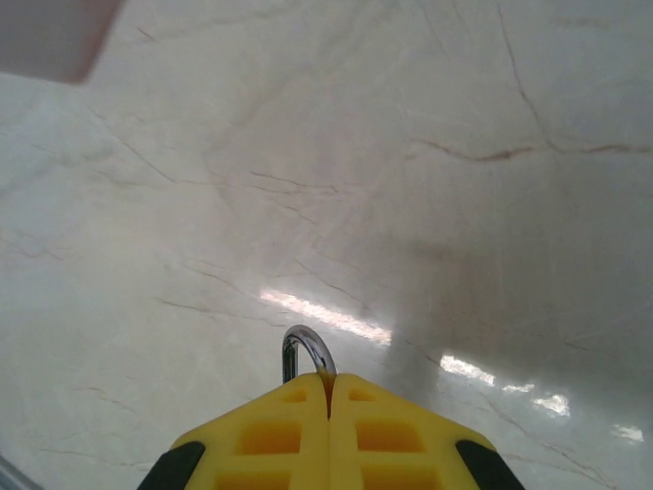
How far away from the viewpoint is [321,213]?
12.4 cm

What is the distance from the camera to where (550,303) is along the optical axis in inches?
3.94

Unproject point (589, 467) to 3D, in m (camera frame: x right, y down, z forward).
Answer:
(0.069, 0.057, 0.103)

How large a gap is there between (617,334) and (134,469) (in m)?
0.21

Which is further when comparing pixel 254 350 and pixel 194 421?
pixel 194 421

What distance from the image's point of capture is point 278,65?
0.12 metres

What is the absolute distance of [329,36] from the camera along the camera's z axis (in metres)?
0.11

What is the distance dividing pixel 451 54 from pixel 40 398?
0.860ft

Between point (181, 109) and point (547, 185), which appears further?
point (181, 109)

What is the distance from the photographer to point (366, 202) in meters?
0.12

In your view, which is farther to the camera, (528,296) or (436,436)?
(528,296)

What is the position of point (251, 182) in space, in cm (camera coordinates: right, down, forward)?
(-2.3, -2.1, 13.4)

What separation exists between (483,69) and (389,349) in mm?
81

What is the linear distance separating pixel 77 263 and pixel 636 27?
213 millimetres

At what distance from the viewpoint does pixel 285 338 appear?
13.3 centimetres

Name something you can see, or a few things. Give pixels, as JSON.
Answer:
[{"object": "thin silver shackle", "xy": [310, 347]}]

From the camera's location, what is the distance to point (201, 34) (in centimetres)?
13.2

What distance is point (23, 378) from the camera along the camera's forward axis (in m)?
0.23
